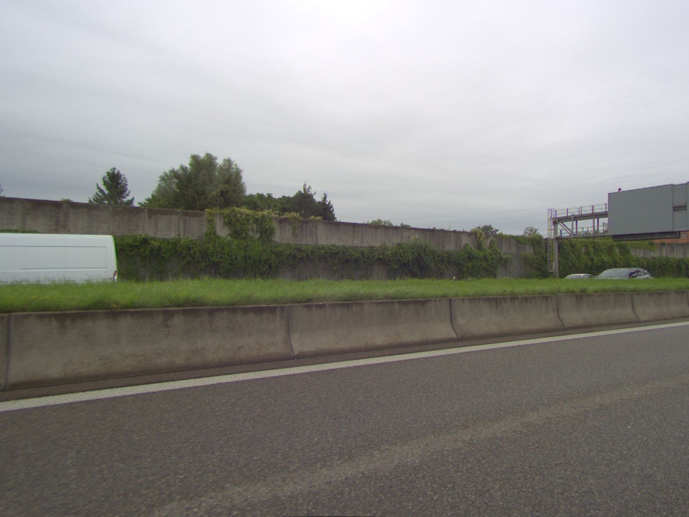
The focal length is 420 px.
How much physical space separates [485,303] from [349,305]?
3.39 metres

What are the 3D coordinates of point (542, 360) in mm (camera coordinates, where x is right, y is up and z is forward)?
(3041, -1502, 6571)

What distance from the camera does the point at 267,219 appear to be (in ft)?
121

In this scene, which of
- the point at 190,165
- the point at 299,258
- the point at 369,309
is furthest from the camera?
the point at 190,165

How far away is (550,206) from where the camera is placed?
5829 cm

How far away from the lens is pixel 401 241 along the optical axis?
1774 inches

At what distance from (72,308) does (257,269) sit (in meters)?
31.4

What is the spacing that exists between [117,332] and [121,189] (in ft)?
151

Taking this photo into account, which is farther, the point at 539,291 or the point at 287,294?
the point at 539,291

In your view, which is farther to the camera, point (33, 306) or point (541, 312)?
point (541, 312)

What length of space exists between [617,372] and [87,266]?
44.5 ft

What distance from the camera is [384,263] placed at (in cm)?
4349

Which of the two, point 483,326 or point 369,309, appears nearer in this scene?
point 369,309

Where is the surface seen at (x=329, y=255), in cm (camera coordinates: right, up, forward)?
(-145, 27, 4053)

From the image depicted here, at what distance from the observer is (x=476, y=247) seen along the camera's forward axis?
50.9 meters

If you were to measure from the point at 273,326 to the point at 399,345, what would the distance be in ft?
7.51

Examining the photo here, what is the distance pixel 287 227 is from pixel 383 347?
32061 millimetres

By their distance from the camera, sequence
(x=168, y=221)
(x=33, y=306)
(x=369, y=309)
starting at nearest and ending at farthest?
(x=33, y=306), (x=369, y=309), (x=168, y=221)

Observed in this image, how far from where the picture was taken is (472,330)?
28.2 ft

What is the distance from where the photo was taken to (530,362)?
6.42m

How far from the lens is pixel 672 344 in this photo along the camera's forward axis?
8139mm

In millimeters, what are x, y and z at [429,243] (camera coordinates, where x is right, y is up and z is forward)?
(9170, 1544, 46040)

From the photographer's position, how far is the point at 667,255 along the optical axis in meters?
67.8
